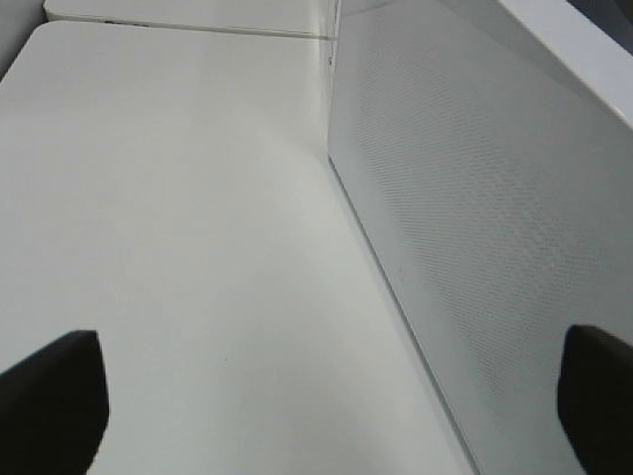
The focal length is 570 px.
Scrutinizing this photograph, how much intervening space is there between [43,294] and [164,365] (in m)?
0.107

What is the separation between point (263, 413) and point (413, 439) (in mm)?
93

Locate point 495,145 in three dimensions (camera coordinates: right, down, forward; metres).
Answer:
(0.082, -0.042, 0.260)

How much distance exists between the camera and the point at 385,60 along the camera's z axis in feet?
1.189

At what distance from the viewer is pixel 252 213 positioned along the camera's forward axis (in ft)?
1.545

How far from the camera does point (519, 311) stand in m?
0.268

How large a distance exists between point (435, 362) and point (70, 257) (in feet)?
0.907

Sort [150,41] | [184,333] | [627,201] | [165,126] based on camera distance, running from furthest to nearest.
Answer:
[150,41] → [165,126] → [184,333] → [627,201]

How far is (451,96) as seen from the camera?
0.946 ft

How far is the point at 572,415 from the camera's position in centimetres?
11.6

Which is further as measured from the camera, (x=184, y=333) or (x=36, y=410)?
(x=184, y=333)

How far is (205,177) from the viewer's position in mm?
498

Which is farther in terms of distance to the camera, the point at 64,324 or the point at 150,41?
the point at 150,41

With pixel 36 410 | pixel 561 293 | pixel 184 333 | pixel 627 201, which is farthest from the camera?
pixel 184 333

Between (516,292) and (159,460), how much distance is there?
0.733ft

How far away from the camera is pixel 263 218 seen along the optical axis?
1.536ft

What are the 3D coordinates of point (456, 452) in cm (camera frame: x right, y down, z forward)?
(8.4, 12.9, 34.7)

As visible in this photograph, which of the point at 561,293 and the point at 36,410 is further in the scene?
the point at 561,293

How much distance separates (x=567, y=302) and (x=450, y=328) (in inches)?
4.60

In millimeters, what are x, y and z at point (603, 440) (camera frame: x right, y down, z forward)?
(52, 37, 105)

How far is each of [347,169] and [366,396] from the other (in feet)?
0.626

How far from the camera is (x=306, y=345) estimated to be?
392mm

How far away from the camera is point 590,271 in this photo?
217 mm
